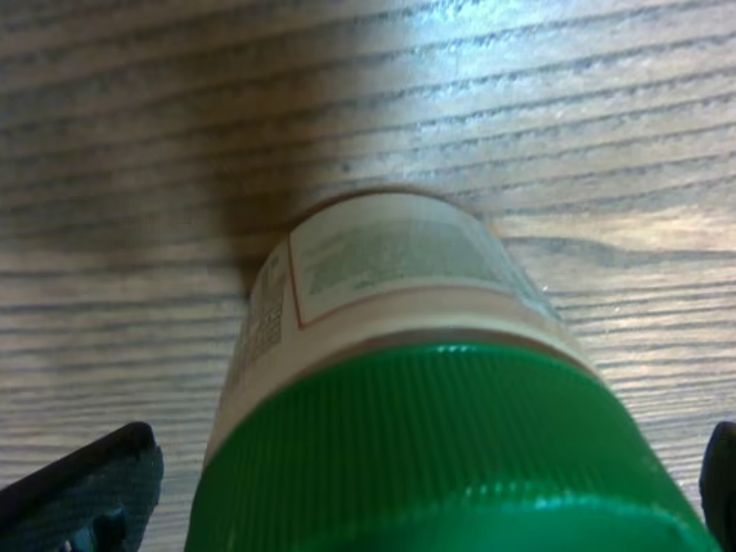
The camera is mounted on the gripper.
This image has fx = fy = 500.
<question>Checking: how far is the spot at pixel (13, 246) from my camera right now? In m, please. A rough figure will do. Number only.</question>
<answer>0.12</answer>
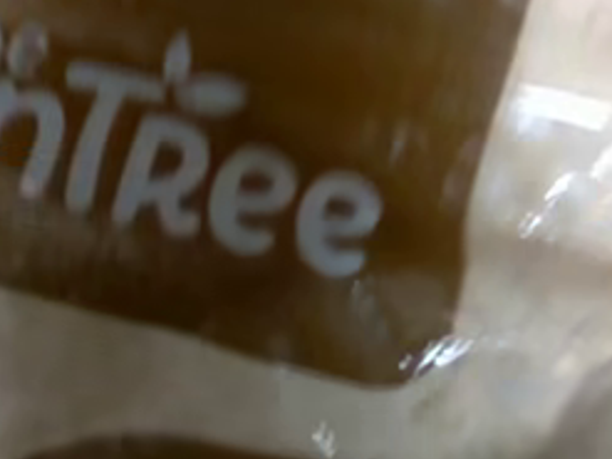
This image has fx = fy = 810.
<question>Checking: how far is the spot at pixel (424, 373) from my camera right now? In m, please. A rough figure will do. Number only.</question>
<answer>0.09</answer>
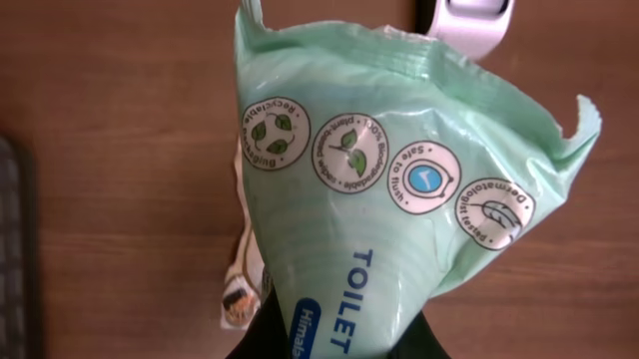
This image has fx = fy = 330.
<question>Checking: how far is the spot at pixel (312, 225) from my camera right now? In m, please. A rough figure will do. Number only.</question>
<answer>0.07</answer>
